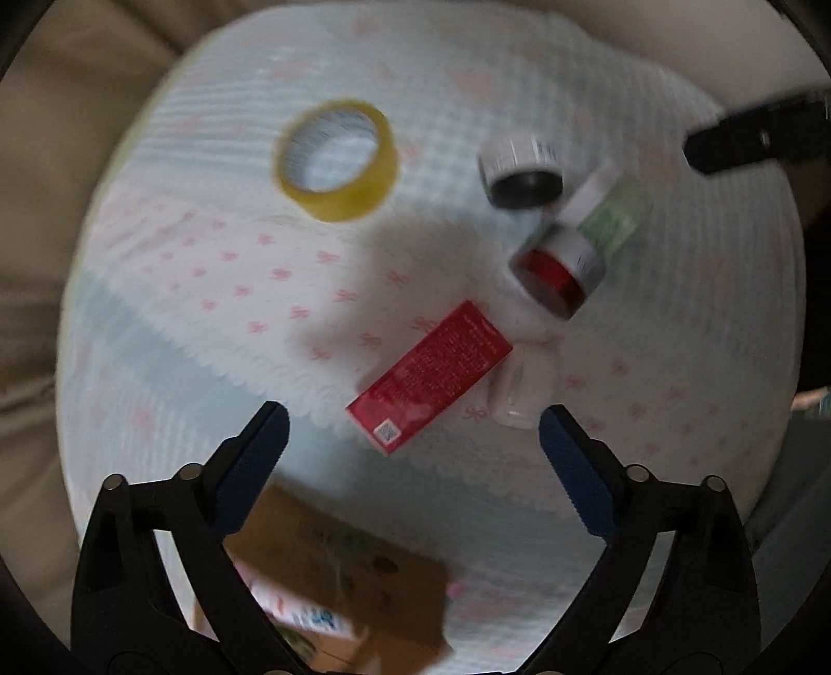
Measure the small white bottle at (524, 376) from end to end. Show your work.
Physical size ≈ 5.4 cm
Endpoints: (515, 428), (531, 341)
Apparent size = √((531 - 515)² + (428 - 341)²) = 88 px
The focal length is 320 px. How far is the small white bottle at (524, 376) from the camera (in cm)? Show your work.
Distance from the camera = focal length × physical size / apparent size = 320 × 5.4 / 88 = 19.6 cm
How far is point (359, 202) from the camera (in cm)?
19.9
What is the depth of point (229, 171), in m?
0.232
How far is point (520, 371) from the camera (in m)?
0.186
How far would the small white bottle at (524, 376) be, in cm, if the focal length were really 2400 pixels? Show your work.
Distance from the camera = focal length × physical size / apparent size = 2400 × 5.4 / 88 = 147.3 cm
